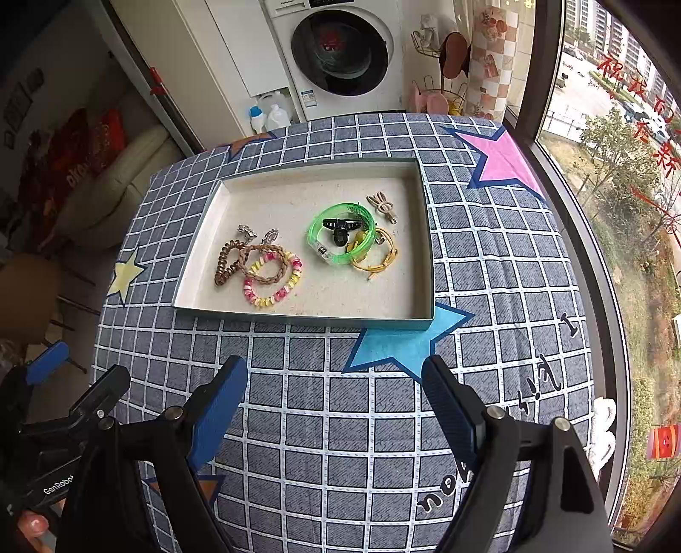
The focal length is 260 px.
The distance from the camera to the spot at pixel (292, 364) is 257mm.
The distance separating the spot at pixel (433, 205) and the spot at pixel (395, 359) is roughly 194mm.
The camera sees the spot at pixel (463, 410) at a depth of 72mm.
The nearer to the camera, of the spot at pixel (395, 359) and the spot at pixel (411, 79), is the spot at pixel (395, 359).
